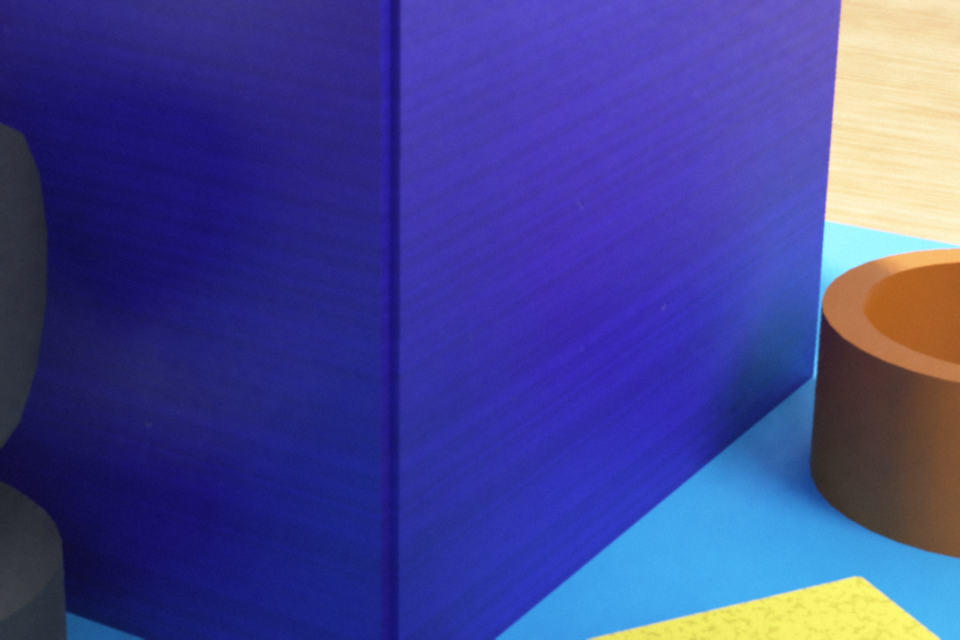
[INFO] the spot at (863,511) z-depth: 630 mm
[INFO] nearer to lens (the spot at (847,116) / the spot at (376,355)): The spot at (376,355)
[INFO] shallower of the spot at (753,78) and the spot at (833,240): The spot at (753,78)
[INFO] viewer distance to the spot at (624,479): 619 mm
[INFO] measured depth of the spot at (656,65): 583 mm
